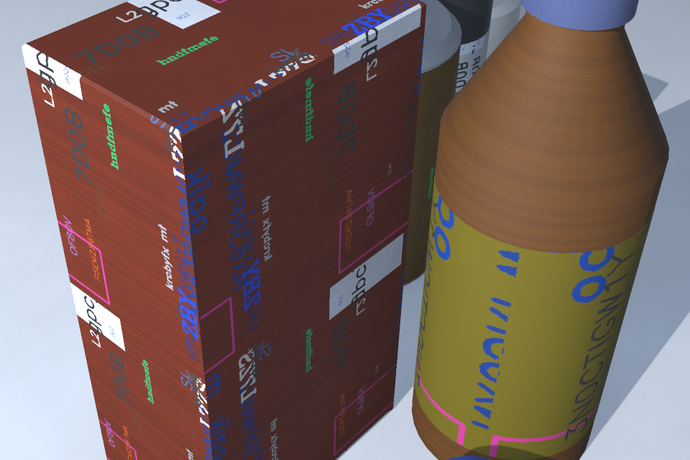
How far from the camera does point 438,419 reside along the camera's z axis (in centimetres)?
33.2

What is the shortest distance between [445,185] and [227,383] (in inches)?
3.27

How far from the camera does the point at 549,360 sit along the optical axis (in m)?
0.30

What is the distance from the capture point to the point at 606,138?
0.26 m

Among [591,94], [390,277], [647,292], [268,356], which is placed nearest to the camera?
[591,94]

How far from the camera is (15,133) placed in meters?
0.49

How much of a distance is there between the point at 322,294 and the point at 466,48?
0.17 m

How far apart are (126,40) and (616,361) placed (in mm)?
236

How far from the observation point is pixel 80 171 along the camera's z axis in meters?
0.25

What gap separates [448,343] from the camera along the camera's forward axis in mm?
309

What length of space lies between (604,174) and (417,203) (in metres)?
0.13

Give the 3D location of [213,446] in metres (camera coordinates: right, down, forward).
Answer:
(-0.037, 0.060, 0.273)

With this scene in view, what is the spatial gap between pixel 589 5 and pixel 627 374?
0.596 ft

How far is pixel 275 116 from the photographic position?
0.23 meters

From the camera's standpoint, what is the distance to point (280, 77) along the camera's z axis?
0.741ft

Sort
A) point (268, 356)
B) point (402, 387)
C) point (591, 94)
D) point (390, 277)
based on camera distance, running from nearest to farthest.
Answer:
1. point (591, 94)
2. point (268, 356)
3. point (390, 277)
4. point (402, 387)

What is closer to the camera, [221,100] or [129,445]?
[221,100]

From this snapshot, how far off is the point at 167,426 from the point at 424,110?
146mm

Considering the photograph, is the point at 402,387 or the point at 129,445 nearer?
the point at 129,445

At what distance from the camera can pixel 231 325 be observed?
0.832 ft

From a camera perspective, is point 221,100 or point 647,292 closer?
point 221,100

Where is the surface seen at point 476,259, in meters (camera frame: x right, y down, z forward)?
(0.038, 0.009, 0.281)

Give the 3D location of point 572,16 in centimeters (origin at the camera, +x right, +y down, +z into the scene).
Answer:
(5.7, -5.3, 24.4)
